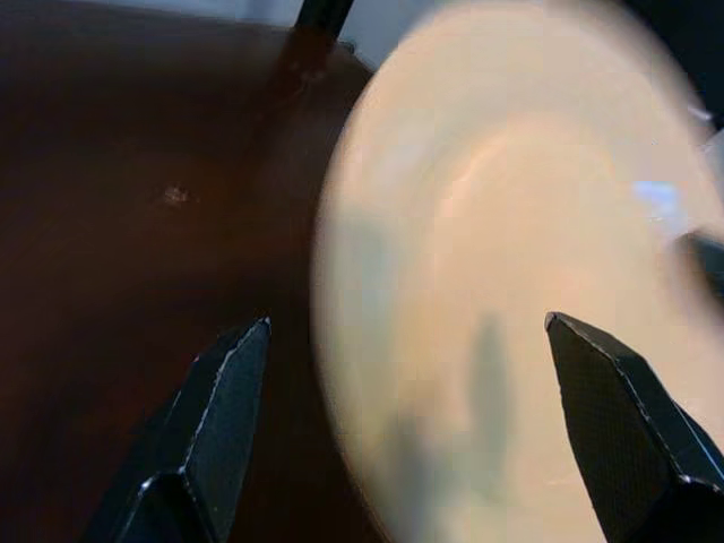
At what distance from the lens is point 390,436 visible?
0.343 feet

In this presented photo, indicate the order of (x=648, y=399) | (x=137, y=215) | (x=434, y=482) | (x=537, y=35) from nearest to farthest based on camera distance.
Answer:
(x=648, y=399) < (x=434, y=482) < (x=537, y=35) < (x=137, y=215)

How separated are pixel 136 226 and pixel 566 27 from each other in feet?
0.776

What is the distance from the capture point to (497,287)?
5.51 inches

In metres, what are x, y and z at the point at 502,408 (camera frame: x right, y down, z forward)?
(0.041, 0.041, 0.135)

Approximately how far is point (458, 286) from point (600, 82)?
12.2 centimetres

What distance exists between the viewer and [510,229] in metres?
0.148

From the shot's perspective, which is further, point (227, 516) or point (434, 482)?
point (434, 482)

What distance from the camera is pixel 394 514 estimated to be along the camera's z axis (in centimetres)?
10.4

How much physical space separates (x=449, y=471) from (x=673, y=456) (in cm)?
6.3

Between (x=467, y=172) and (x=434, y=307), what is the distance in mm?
44

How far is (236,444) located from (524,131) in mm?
149

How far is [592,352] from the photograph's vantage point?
90mm

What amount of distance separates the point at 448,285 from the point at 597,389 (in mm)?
53

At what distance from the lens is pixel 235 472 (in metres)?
0.082

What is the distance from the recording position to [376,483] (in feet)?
0.336

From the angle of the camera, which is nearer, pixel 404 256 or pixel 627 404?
pixel 627 404

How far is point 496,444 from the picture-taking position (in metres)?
0.132

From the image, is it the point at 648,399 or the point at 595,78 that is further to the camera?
the point at 595,78

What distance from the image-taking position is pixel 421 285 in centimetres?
12.7

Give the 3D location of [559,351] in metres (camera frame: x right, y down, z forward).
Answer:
(0.045, 0.018, 0.104)

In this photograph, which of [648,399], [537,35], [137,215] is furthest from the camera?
[137,215]

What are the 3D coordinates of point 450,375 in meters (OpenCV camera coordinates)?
(0.025, 0.030, 0.131)
